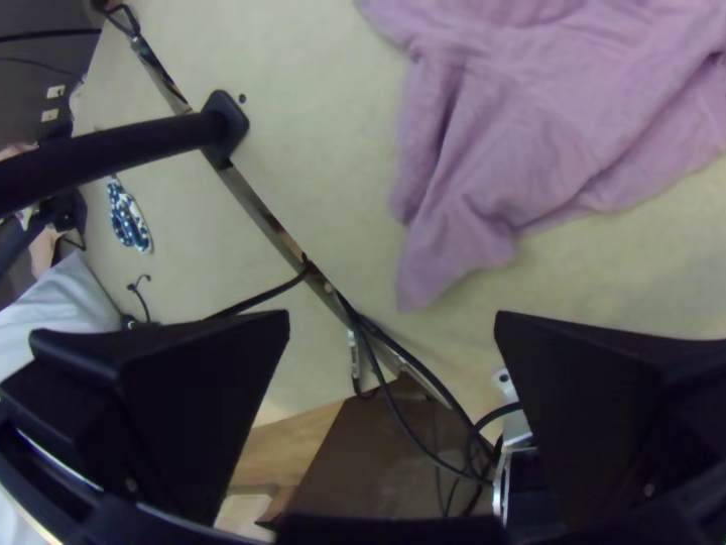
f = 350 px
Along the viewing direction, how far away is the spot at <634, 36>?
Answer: About 118 mm.
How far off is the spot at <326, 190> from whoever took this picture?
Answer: About 236 mm.
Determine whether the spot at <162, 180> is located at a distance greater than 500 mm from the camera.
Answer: No.
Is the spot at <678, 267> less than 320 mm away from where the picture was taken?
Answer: Yes.
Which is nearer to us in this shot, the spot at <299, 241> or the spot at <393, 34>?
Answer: The spot at <393, 34>.
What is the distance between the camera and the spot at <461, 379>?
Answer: About 273 mm.
